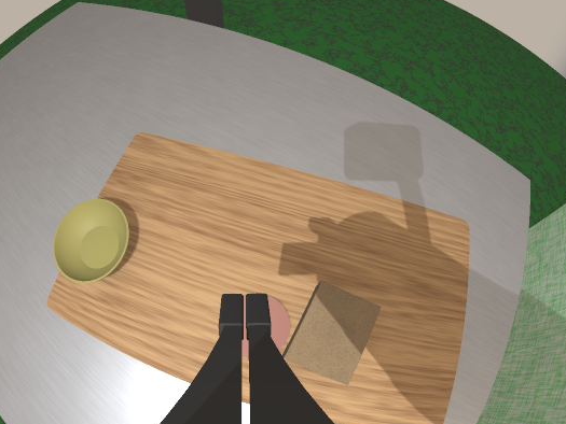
For alignment with the bowl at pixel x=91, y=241, is a left correction of the hand required? Write 1 for yes and 0 for no. Answer: 1
Measure the sideways offset of pixel x=231, y=268 from the jaws. Answer: 1.6 cm to the left
how much to move the arm left or right and up or down so it lines up with the box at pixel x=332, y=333 Answer: 10.3 cm to the right and 16.4 cm down
Give the two-axis move, ignoring depth, that centers the gripper on pixel x=65, y=316. Answer: 26.3 cm to the left and 19.5 cm down
Relative to the hand, does pixel x=322, y=182 fall on the left or right? Answer: Right
The box: still ahead of the fingertips after they advance 9 cm in the direction they face? Write 1 for yes and 0 for no. Answer: 1
Work out how far the bowl is from the camera's viewpoint. Answer: 41.3 cm
